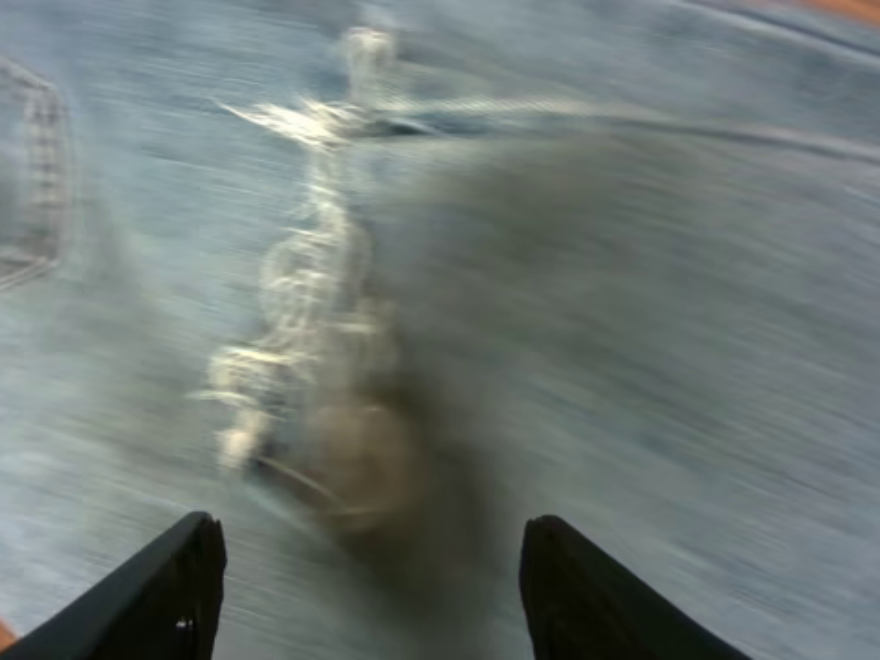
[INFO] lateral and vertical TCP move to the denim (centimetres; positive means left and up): (-6.8, 4.3)
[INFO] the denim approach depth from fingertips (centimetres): 7.9
